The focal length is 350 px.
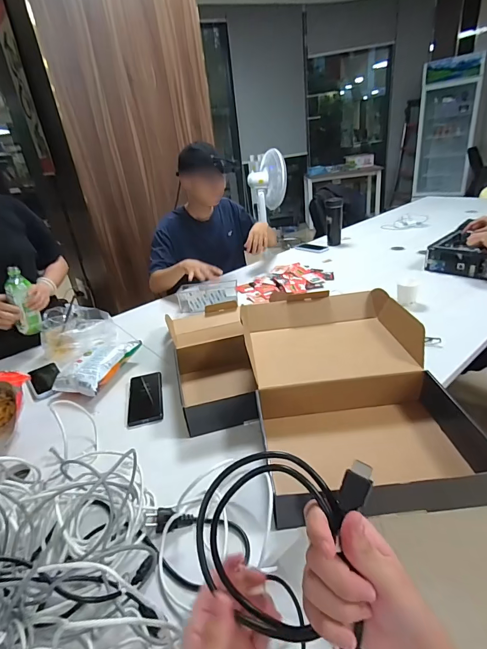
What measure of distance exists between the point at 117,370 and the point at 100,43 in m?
1.674

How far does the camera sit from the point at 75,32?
62.83 inches

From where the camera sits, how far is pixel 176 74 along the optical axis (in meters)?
1.928

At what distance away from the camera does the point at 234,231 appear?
1.695 metres

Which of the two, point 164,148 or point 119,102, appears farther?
point 164,148

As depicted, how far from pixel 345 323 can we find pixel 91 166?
5.189ft

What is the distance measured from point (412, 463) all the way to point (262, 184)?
2525 millimetres

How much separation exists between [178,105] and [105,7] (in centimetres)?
50.6

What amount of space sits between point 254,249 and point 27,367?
93.7cm

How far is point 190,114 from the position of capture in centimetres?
204.1

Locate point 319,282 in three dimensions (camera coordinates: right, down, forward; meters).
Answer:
(0.284, -0.157, 1.327)

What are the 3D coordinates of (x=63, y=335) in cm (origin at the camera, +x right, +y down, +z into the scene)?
(-52.8, 3.1, 102.8)

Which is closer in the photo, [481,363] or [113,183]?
[481,363]

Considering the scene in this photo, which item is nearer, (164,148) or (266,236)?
(266,236)

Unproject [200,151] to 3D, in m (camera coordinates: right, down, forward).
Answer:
(-0.172, -0.690, 1.406)

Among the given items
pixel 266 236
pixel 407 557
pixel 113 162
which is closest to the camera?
pixel 407 557

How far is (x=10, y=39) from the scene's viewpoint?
168.4 cm

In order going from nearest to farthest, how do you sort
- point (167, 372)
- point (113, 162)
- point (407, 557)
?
point (167, 372) < point (407, 557) < point (113, 162)

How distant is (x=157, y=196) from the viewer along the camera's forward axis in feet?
6.782

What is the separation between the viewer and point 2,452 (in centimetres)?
72.1

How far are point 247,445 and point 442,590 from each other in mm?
849

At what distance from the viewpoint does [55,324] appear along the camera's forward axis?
1.044m

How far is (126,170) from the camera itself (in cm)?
191.7
